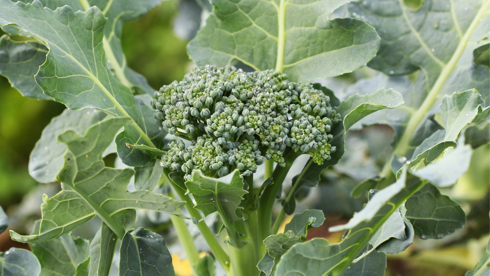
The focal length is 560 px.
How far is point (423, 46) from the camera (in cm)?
44.2
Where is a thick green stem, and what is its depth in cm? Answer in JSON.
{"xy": [199, 225], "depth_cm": 37.3}
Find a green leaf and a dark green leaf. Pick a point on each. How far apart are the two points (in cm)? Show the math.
Green leaf: at (354, 237), depth ≈ 30.1 cm
Dark green leaf: at (55, 150), depth ≈ 45.9 cm
Gap across the image ≈ 21.8 cm
Depth gap = 45.9 − 30.1 = 15.8 cm
Straight-line distance = √(gap across the image² + depth gap²) = √(21.8² + 15.8²) = 26.9 cm
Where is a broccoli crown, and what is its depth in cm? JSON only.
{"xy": [241, 120], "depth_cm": 32.1}
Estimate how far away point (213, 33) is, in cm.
40.9
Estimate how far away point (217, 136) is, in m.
0.319
